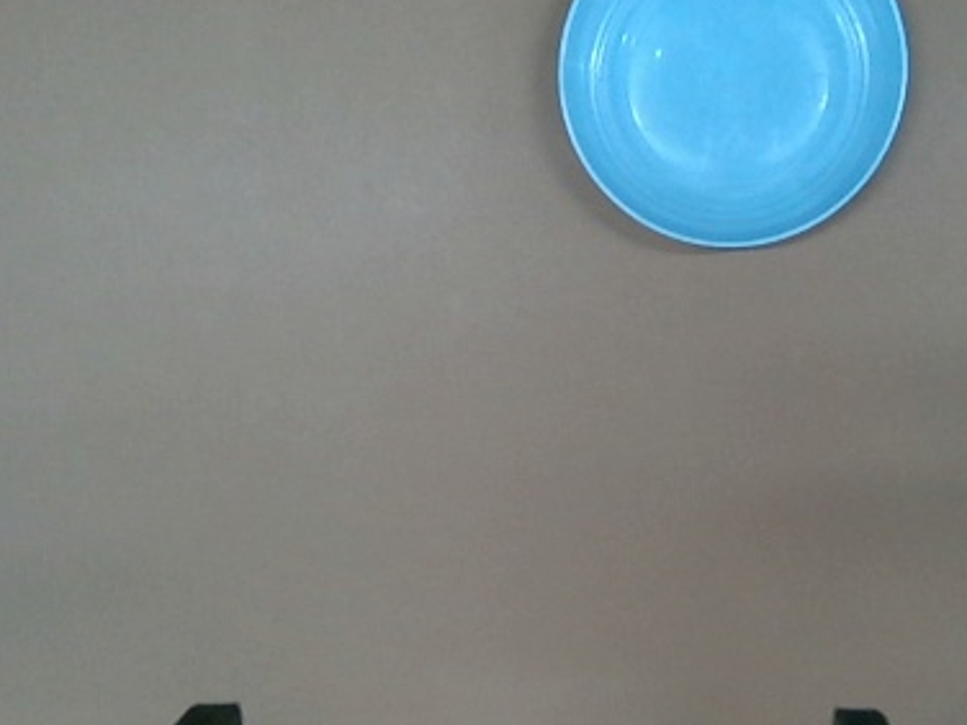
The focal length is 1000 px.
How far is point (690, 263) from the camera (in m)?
0.611
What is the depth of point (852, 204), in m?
0.602
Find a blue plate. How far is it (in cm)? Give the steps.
Location: (736, 70)
Endpoints: (556, 70), (909, 70)
Size in pixels = 909 - 556 = 353 px
Physical size ≈ 20.1 cm
Depth = focal length * physical size / size in pixels = 1000 * 20.1 / 353 = 56.9 cm
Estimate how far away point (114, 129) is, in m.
0.616
